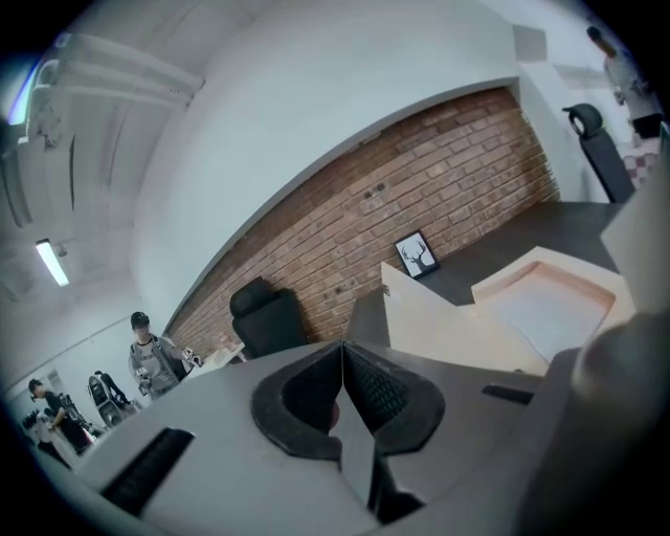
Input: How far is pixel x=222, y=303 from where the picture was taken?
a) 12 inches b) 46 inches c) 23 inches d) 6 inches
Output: b
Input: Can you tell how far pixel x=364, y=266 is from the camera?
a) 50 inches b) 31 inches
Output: b
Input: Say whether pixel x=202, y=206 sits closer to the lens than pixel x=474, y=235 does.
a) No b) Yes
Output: a
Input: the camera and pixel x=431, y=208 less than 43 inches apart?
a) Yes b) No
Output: a
